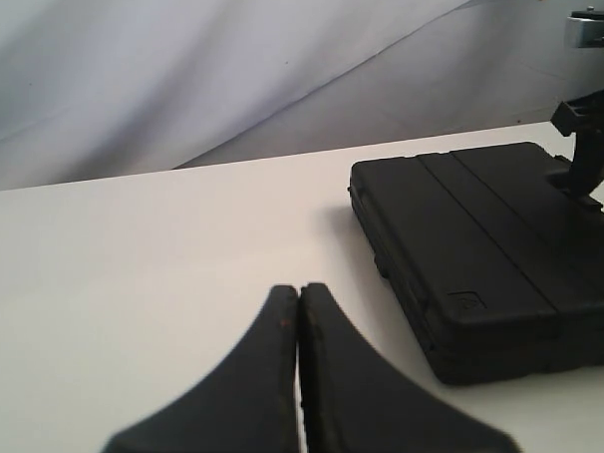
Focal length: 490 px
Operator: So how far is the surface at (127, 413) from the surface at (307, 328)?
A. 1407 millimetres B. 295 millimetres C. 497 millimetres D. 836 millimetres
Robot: B
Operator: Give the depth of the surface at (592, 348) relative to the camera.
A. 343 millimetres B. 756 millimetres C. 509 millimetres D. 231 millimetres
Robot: A
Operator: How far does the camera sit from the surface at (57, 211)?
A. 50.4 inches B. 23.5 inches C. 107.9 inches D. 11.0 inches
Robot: B
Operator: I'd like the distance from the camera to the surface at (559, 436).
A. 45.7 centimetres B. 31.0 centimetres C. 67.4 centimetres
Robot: B
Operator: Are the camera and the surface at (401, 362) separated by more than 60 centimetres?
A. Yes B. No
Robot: B
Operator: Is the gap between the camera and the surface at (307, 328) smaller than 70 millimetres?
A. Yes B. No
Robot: B
